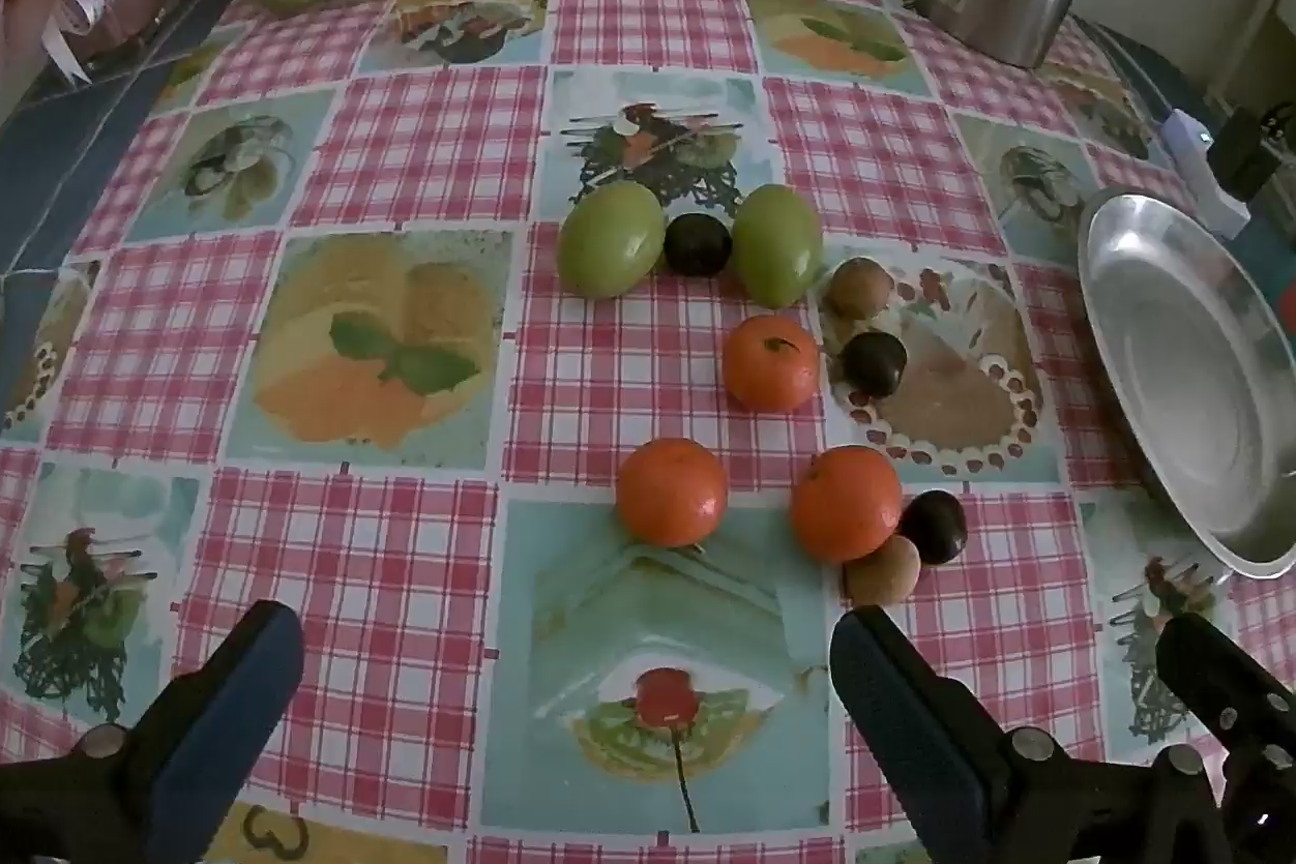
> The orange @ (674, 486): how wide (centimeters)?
3.6 centimeters
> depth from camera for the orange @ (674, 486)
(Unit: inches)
7.8 inches
